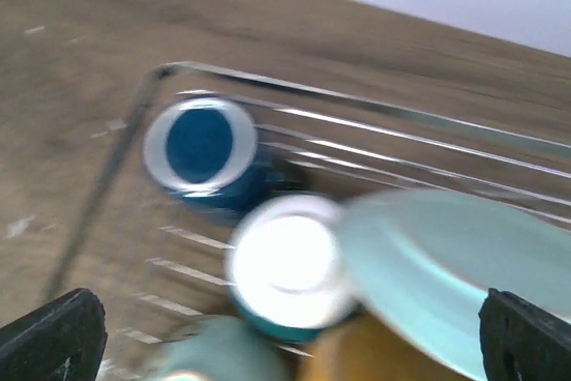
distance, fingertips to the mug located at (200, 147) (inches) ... 8.0
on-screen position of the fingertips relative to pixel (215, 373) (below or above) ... above
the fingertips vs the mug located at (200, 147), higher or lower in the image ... lower
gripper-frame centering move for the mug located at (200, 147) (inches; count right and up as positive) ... [-2.5, -1.4]
